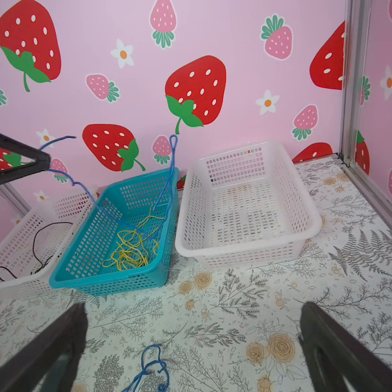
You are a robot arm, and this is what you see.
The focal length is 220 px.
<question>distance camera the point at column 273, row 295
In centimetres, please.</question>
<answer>40.7 cm</answer>
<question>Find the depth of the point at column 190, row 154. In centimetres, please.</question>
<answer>72.7 cm</answer>
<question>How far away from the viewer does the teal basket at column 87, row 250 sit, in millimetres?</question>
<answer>567 mm</answer>
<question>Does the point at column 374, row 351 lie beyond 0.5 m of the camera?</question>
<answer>no</answer>
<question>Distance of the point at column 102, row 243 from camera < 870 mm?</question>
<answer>yes</answer>
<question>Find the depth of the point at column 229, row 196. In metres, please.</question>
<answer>0.649 m</answer>
